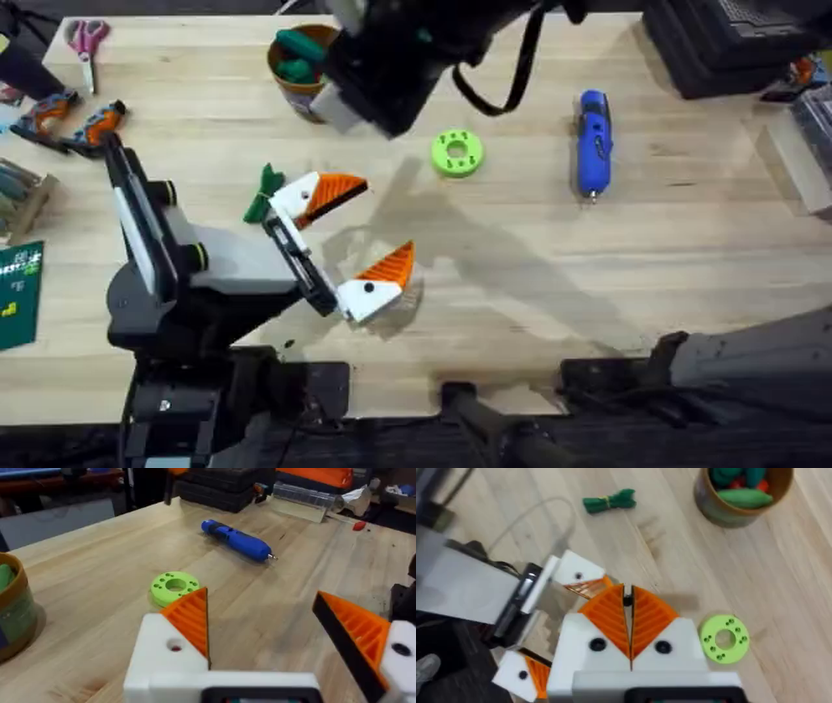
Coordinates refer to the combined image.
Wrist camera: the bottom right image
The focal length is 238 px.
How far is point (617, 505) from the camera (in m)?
0.452
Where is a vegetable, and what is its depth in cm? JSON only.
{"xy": [608, 499], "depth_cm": 44.3}
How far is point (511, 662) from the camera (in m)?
0.271
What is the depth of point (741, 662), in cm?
45.2
